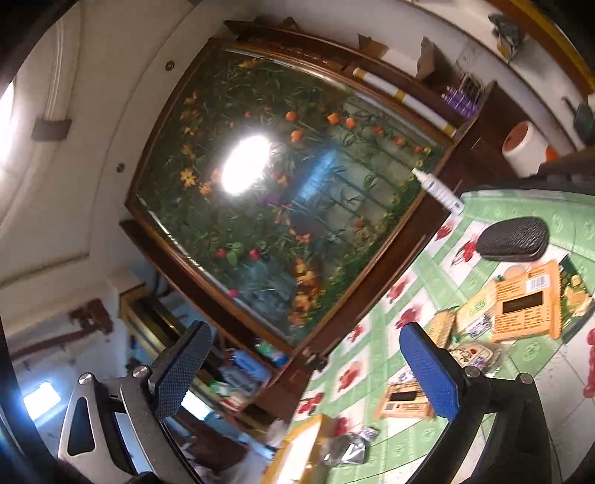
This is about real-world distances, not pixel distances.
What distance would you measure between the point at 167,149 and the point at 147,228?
75.3cm

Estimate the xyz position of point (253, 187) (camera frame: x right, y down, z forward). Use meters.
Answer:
(-0.340, -0.464, 1.465)

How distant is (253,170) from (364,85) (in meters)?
0.924

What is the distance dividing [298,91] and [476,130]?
115.8cm

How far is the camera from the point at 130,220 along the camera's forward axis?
1933 millimetres

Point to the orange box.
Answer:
(524, 305)

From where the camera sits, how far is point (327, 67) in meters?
1.112

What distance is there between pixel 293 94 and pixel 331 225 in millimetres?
954

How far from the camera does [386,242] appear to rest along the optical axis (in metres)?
1.270

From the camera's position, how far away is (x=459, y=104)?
0.862m

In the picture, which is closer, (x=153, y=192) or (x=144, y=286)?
(x=153, y=192)

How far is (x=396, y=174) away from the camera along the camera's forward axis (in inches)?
49.62

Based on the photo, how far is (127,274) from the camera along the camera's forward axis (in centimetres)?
223.1

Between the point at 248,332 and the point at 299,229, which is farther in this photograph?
the point at 248,332

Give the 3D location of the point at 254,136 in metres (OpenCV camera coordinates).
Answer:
(-0.339, -0.817, 1.392)

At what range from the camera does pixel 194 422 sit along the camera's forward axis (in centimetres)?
270.1

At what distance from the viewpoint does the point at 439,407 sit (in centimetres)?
6.0

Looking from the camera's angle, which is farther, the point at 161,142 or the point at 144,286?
the point at 144,286
